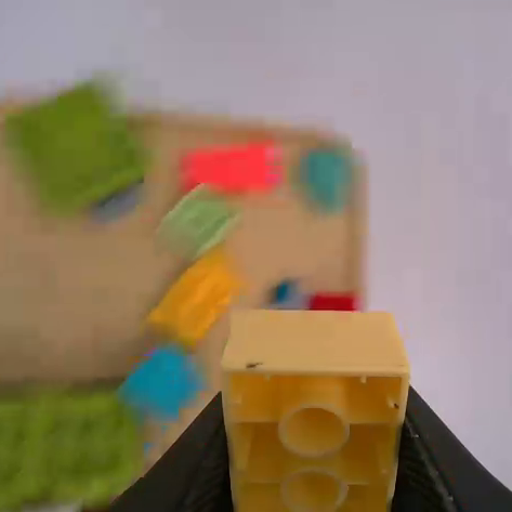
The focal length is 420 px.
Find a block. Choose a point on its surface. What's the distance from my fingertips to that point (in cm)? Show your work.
Where the fingertips would meet: pixel (311, 409), depth ≈ 9.5 cm
Block: pixel (315, 381), depth ≈ 7.1 cm
Ahead = object depth − fingertip depth = 7.1 − 9.5 = -2.4 cm
Right of the fingertips ≈ 0.1 cm
Down from the fingertips ≈ -1.3 cm
Straight-line distance = √(ahead² + right² + down²) = √((-2.4)² + 0.1² + (-1.3)²) = 2.7 cm
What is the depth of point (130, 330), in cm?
26.2
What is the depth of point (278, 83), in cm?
31.6
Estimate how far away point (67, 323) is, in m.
0.258
